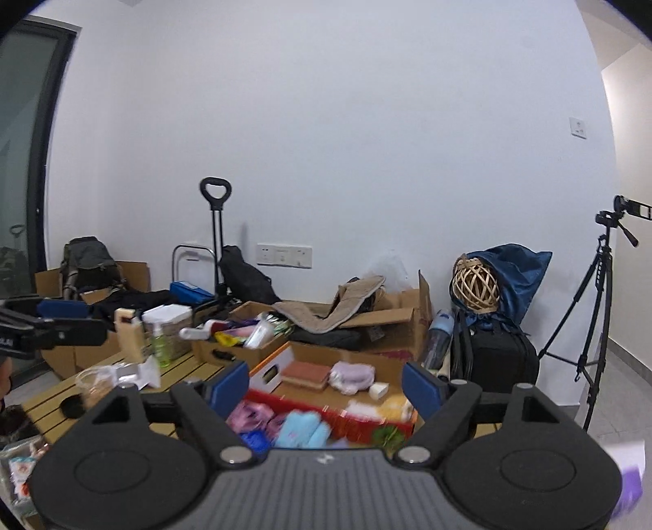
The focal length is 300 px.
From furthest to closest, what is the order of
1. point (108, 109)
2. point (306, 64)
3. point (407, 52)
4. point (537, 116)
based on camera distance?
point (108, 109), point (306, 64), point (407, 52), point (537, 116)

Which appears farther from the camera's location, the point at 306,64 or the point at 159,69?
the point at 159,69

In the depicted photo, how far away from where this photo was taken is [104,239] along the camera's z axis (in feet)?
5.089

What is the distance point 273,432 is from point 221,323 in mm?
434

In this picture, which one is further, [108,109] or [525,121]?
[108,109]

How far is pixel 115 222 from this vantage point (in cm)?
150.1

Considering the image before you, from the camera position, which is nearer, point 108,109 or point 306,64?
point 306,64

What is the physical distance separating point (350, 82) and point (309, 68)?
0.681 ft

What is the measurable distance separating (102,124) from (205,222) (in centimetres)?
123.1

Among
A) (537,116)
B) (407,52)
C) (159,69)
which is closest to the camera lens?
(537,116)

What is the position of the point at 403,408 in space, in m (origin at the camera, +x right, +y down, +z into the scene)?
(0.136, 0.201, 0.502)

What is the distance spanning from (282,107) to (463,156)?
2.591 ft

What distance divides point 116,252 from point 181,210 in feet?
2.051

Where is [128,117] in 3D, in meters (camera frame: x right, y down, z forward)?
(-1.215, -1.092, 1.329)

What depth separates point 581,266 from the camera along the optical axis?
0.943m

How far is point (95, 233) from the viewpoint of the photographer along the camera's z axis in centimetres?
155.2

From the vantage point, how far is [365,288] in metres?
0.946

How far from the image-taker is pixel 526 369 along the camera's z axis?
0.741 m

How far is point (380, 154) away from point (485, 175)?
1.382ft

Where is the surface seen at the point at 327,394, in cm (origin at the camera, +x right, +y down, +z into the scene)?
(0.1, 21.5, 63.0)

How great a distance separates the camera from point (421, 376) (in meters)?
0.118

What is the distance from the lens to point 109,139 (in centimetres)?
139.9

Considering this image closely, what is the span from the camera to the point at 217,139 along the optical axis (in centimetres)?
124.0
